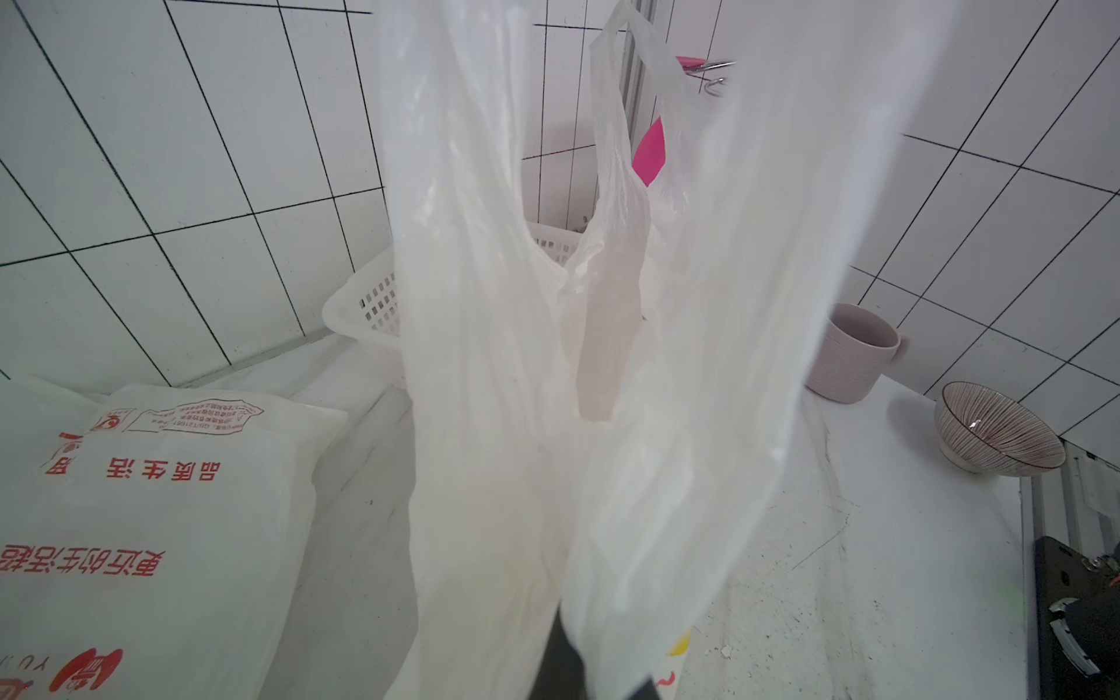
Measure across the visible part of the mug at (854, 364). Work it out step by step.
Actual size ≈ 11.4 cm
Endpoints: (839, 402), (876, 314)
Size in pixels = √((876 - 839)² + (402 - 314)²) = 95 px
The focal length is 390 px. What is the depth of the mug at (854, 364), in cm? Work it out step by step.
Depth = focal length · actual size / size in pixels = 390 · 11.4 / 95 = 46.8 cm
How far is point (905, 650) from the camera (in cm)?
30.7
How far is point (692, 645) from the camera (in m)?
0.292
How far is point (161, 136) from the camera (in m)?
0.332
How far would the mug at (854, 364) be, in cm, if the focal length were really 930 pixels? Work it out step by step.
Depth = focal length · actual size / size in pixels = 930 · 11.4 / 95 = 111.6 cm
